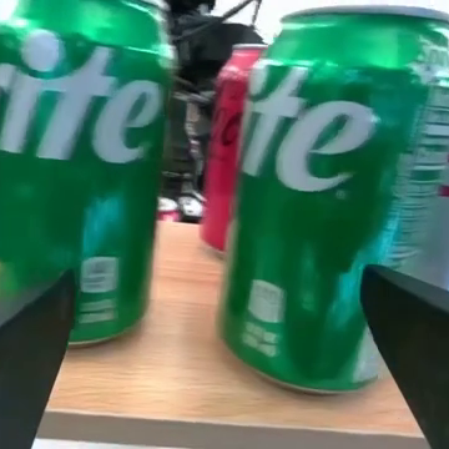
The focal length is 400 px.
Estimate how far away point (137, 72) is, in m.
0.128
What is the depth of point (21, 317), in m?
0.079
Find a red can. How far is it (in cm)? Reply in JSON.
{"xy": [232, 79], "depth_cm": 23.5}
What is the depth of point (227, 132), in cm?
24.1
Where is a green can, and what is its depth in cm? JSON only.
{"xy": [354, 106], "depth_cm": 11.3}
